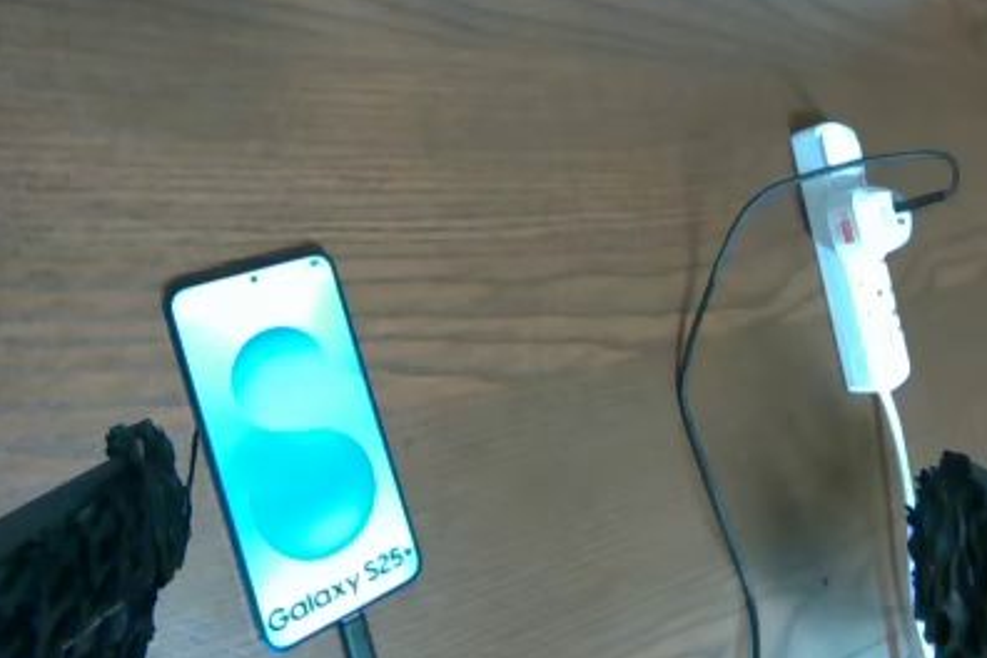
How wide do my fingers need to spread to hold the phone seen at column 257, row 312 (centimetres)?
7.3
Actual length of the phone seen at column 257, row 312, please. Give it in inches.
6.3
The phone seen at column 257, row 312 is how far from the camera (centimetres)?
35.2
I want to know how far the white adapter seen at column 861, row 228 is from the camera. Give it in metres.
0.573
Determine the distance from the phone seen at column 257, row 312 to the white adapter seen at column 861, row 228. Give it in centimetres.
41.2
